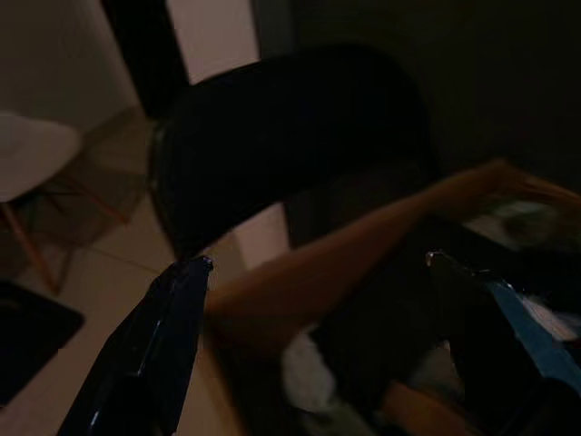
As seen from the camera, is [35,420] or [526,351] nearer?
[526,351]

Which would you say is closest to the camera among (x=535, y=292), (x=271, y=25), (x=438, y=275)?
(x=438, y=275)

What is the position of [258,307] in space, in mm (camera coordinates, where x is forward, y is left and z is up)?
(392, 38, -95)

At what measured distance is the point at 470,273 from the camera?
8.9 cm

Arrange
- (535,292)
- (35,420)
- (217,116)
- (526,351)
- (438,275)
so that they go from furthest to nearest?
(35,420) → (217,116) → (535,292) → (438,275) → (526,351)

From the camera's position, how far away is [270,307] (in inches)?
15.89

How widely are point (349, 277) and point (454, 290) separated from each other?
0.364m

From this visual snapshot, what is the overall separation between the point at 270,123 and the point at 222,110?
60 mm

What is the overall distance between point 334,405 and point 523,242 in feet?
0.887

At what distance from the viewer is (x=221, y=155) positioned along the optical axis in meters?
0.432

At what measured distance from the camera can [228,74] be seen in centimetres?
45.6

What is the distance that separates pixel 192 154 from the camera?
413mm

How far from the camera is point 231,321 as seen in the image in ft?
1.245

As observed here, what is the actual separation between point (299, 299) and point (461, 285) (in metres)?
0.343

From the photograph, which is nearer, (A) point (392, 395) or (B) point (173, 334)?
(B) point (173, 334)

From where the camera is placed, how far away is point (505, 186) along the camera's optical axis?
1.583ft

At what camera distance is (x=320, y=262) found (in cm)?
41.2

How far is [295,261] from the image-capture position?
1.296 feet

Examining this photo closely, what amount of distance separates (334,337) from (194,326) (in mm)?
367

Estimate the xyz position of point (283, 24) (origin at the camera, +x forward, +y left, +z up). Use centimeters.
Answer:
(58.0, 1.6, 30.4)

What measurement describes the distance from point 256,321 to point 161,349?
1.116 ft

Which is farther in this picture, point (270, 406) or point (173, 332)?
point (270, 406)

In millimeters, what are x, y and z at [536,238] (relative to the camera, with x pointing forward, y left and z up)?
(414, -271, -23)
